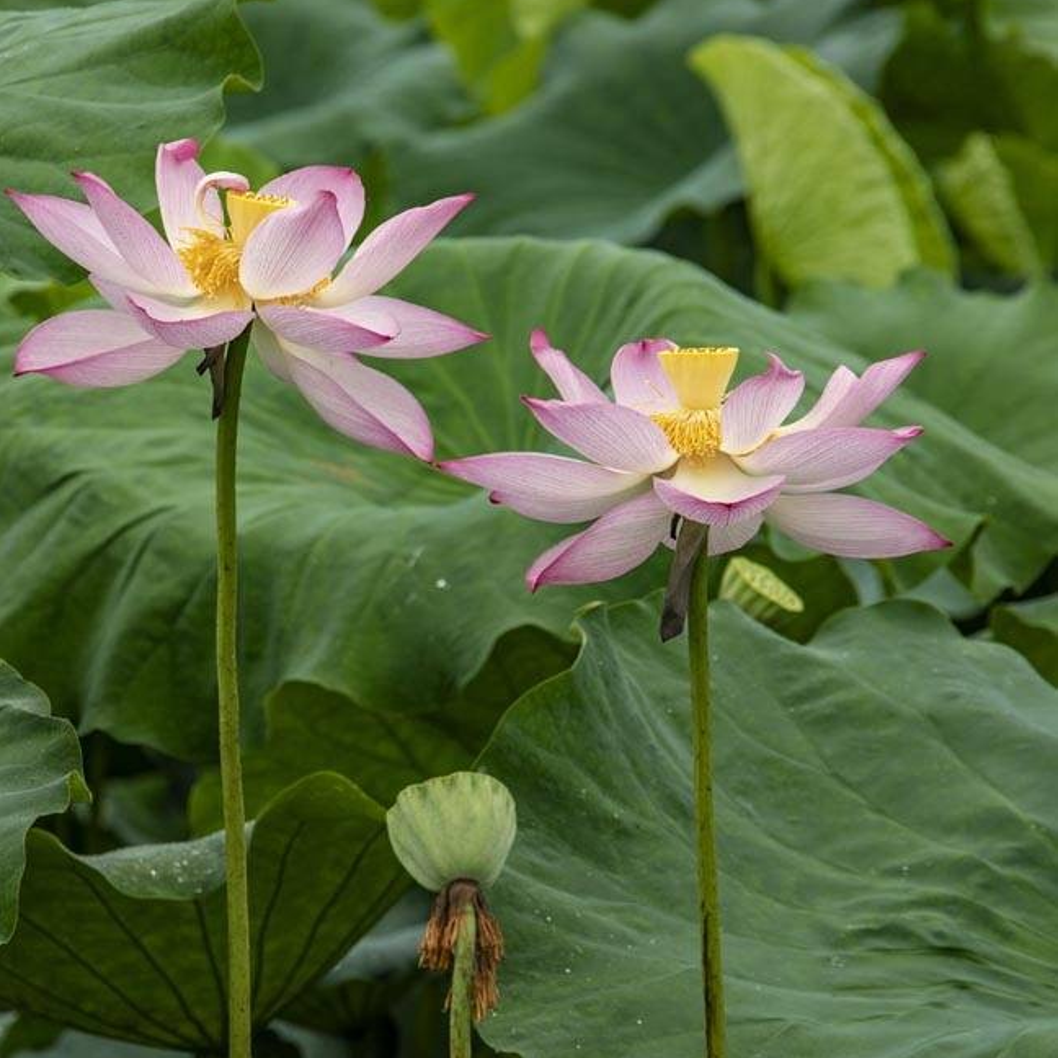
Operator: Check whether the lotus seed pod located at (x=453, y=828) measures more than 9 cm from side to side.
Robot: No
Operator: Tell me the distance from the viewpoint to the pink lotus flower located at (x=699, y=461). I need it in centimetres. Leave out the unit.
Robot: 169.1
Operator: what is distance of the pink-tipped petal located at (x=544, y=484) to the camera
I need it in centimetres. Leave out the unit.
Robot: 168.6
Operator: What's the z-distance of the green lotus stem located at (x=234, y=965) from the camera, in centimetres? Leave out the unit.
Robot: 177.3
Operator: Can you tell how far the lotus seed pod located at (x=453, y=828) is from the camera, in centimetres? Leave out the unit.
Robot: 161.6
